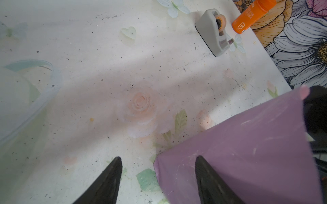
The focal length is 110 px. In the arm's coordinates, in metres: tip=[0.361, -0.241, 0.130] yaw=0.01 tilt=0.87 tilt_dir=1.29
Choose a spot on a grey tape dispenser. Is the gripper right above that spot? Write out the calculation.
Grey tape dispenser: at (213, 32)
Spot straight below the gripper: (136, 154)
Gap right in the picture ≈ 0.191 m
Gap up in the picture ≈ 0.287 m
Picture right, in the arm's axes = (cos(yaw), sin(yaw)) = (cos(0.01), sin(0.01)) = (1.000, 0.010)
Picture up, in the arm's axes = (-sin(yaw), cos(yaw)) = (-0.010, 1.000)
Move = gap right · picture right + gap up · picture up = 0.191 · (1.000, 0.010) + 0.287 · (-0.010, 1.000) = (0.188, 0.289) m
Target = tip + move = (0.361, -0.241) + (0.188, 0.289) = (0.549, 0.048) m
Length of the move = √(0.188² + 0.289²) = 0.345 m
Lined up (within 0.02 m)? 0.345 ≥ 0.02, so no
